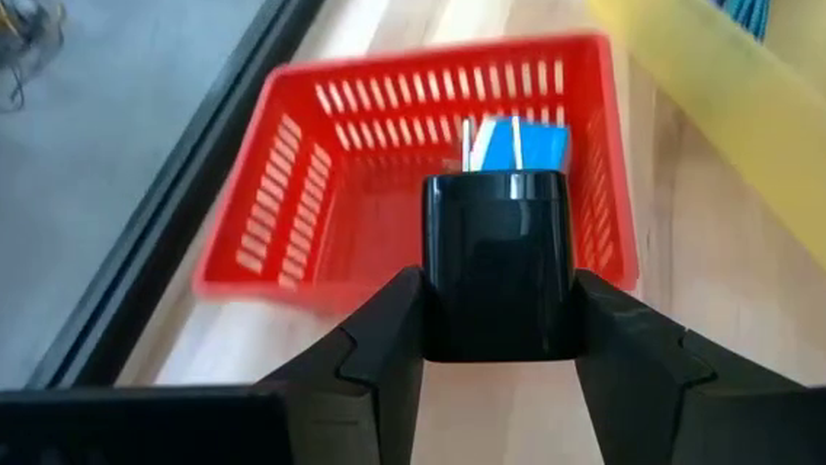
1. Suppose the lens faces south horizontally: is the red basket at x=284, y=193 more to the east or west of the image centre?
East
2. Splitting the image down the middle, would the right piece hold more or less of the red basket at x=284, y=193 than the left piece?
Less
